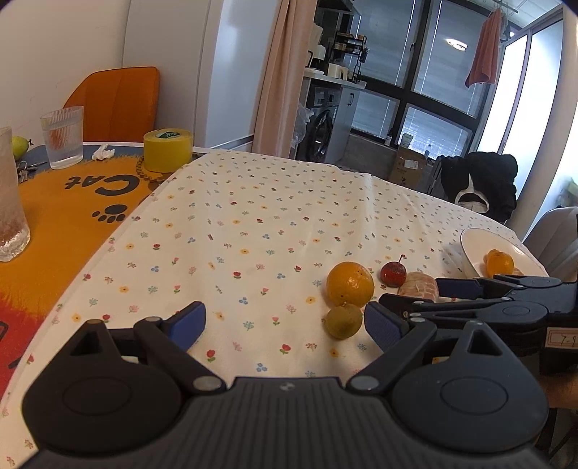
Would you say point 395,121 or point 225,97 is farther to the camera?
point 395,121

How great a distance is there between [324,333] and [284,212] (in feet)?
0.561

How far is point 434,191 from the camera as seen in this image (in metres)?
1.194

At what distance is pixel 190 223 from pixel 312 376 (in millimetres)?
175

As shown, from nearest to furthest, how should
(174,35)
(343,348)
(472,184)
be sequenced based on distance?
(343,348) → (174,35) → (472,184)

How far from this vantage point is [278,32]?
862mm

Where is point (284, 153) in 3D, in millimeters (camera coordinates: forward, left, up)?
(1280, 13, 434)

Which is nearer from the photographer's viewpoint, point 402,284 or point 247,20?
point 402,284

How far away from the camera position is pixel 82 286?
0.559ft

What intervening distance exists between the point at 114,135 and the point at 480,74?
2310 millimetres

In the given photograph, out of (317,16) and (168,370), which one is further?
(317,16)

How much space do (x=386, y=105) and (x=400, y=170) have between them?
76.6 cm

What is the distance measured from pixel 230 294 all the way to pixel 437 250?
0.902 feet

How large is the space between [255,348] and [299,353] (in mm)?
30

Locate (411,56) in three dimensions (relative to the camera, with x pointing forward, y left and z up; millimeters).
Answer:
(2007, -1249, 1861)

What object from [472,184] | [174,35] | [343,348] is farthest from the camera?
[472,184]

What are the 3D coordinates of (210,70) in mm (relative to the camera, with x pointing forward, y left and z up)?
(706, 241, 544)

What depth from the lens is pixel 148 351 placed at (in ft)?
0.244

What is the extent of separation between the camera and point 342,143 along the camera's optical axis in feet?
8.245

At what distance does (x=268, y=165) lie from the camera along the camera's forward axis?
1.448 feet

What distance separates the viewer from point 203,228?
0.245 m

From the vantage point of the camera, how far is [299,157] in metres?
1.662

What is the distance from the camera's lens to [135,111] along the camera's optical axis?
0.737 meters
